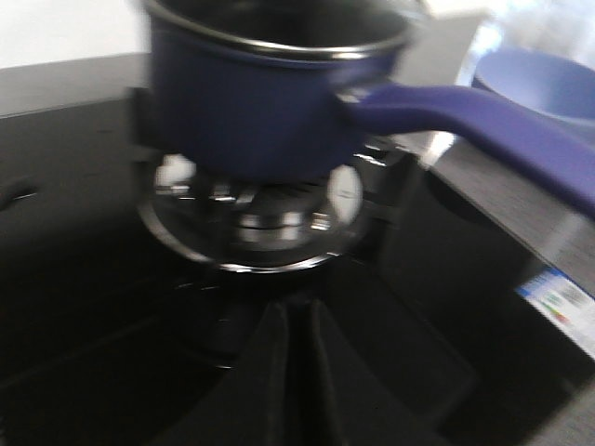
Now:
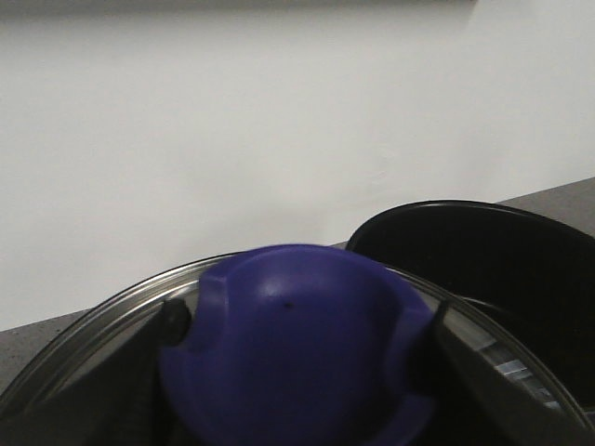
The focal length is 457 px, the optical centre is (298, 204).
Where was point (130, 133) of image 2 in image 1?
out of view
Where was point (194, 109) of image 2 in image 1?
out of view
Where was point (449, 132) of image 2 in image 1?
out of view
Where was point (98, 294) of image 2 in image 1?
out of view
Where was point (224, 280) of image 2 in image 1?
moved
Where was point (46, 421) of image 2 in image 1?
on the gripper
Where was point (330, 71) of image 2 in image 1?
out of view
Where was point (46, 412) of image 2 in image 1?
on the gripper
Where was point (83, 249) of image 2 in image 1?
out of view
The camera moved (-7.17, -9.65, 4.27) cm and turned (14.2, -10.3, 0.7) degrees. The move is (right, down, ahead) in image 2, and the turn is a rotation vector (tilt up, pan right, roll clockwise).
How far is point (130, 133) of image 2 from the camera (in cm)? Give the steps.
Same point in image 1: out of view, so can't triangulate
Estimated depth ≈ 37.8 cm
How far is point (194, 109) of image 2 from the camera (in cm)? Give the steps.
Same point in image 1: out of view, so can't triangulate
Estimated depth ≈ 39.1 cm
